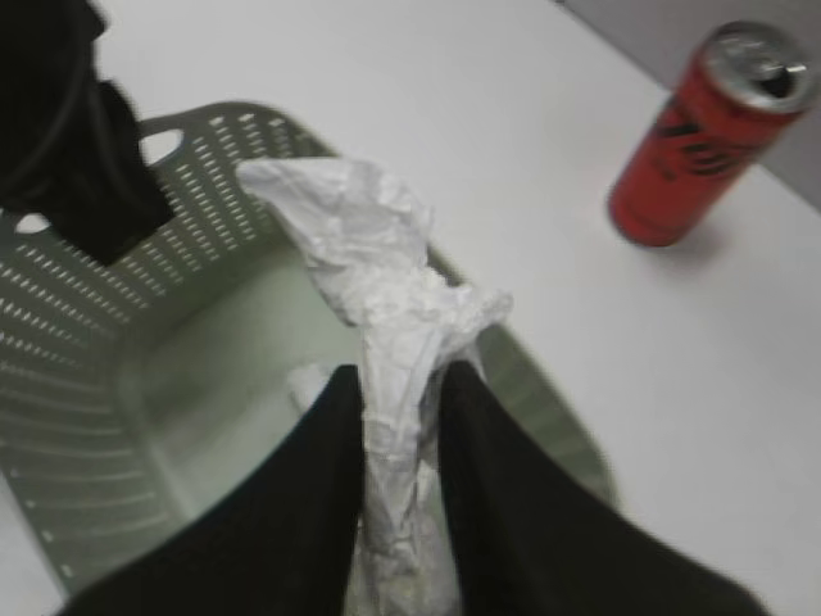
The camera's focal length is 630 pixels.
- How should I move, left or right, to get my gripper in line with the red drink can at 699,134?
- Right
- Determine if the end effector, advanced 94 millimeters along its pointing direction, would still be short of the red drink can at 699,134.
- Yes
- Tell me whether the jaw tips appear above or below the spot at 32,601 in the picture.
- Above
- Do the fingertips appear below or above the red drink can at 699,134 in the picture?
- Below
